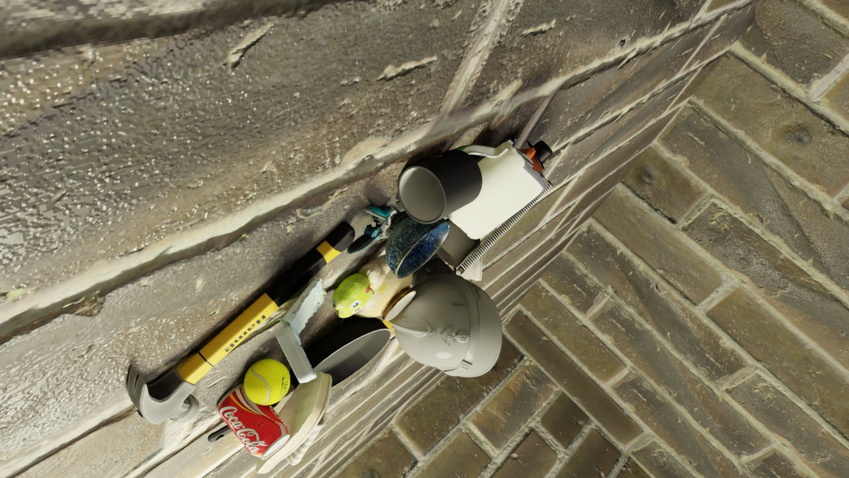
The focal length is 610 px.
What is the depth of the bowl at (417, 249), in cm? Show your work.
Edge pixels: (387, 234), (448, 233)
Physical size ≈ 9.1 cm
Size in the image = sqrt((448 - 387)^2 + (234 - 233)^2) = 61 px
Distance = focal length * physical size / size in the image = 610 * 9.1 / 61 = 91.0 cm
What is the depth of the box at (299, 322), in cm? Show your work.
Edge pixels: (313, 279), (301, 383)
Physical size ≈ 13.7 cm
Size in the image = sqrt((313 - 301)^2 + (383 - 279)^2) = 105 px
Distance = focal length * physical size / size in the image = 610 * 13.7 / 105 = 79.6 cm
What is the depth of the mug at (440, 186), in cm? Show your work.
Edge pixels: (401, 203), (479, 167)
Physical size ≈ 11.6 cm
Size in the image = sqrt((479 - 401)^2 + (203 - 167)^2) = 86 px
Distance = focal length * physical size / size in the image = 610 * 11.6 / 86 = 82.3 cm
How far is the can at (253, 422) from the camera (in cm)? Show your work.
Edge pixels: (228, 391), (277, 450)
Physical size ≈ 11.4 cm
Size in the image = sqrt((277 - 228)^2 + (450 - 391)^2) = 77 px
Distance = focal length * physical size / size in the image = 610 * 11.4 / 77 = 90.3 cm
